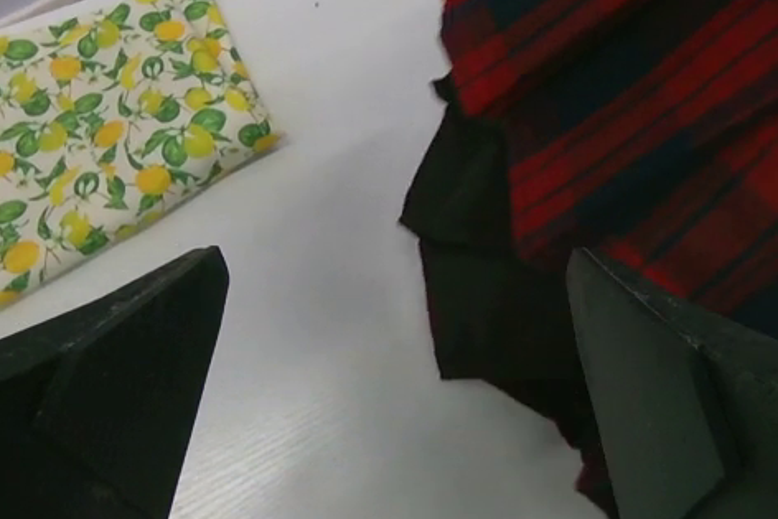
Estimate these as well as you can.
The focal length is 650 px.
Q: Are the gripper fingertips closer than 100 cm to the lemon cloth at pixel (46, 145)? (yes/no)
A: yes
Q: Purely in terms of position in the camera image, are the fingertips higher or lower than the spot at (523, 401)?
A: higher
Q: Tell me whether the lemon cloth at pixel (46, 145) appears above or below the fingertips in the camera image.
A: above
